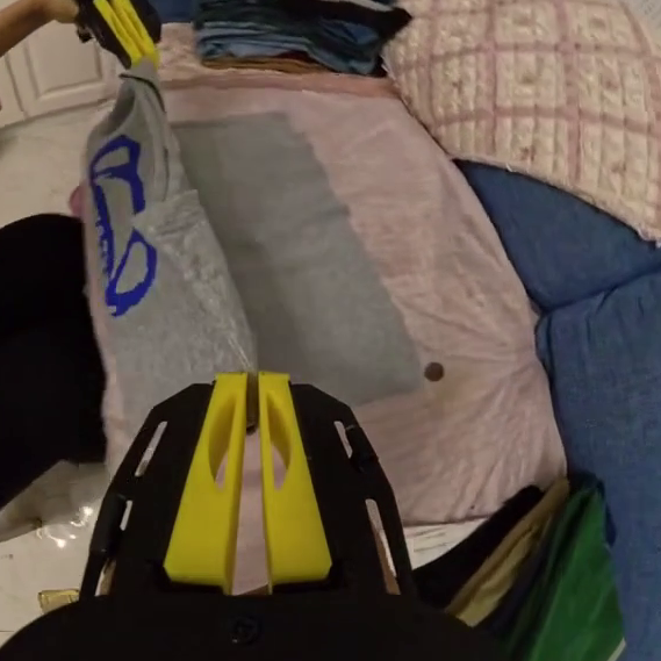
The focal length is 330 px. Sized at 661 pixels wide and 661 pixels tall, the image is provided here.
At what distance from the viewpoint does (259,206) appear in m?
0.432

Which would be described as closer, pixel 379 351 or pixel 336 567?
pixel 336 567

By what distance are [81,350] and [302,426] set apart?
33.0 cm

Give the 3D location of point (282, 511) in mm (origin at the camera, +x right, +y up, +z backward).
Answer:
(-10, -40, -66)

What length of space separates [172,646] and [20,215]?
1.412m

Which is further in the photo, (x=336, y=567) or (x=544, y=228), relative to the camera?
(x=544, y=228)

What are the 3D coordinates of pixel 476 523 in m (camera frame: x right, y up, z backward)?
(0.200, -0.236, -0.360)

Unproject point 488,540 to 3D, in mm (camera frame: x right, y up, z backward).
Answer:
(214, -253, -342)

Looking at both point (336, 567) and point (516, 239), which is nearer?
point (336, 567)

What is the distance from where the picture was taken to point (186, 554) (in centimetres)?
5.2

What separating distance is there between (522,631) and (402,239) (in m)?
0.509

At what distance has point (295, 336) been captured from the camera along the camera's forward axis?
14.64 inches

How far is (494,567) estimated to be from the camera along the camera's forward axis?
0.298m

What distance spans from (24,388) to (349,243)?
1.438ft

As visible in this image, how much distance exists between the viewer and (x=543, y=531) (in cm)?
32.7

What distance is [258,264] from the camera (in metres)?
0.394

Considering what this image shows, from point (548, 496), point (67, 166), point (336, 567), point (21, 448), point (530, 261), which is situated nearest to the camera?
point (336, 567)

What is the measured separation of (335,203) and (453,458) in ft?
1.276

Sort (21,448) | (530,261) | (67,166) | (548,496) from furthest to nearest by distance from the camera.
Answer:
(67,166), (530,261), (548,496), (21,448)

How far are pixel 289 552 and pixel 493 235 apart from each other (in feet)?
2.159

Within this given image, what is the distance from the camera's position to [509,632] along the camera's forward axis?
0.206 m

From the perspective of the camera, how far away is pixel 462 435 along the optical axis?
41.4cm

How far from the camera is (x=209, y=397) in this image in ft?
0.320
